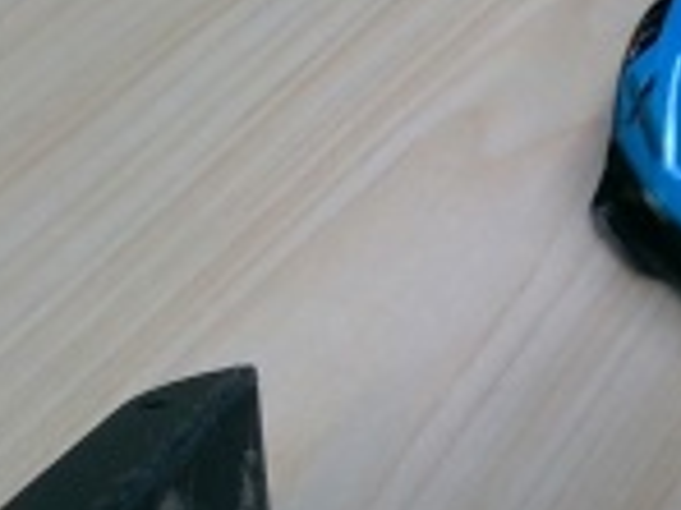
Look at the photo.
So is the point at (559, 218) further from the camera than 3 inches, would you say?
yes
Give an estimate of the distance between the point at (282, 16) and the point at (287, 305). Roughly is fine.
A string stretched from the point at (282, 16) to the point at (287, 305) would measure 3 inches.
Who's closer to the camera, the point at (582, 287) or the point at (282, 16)?
When the point at (582, 287) and the point at (282, 16) are compared by distance to the camera, the closer is the point at (582, 287).
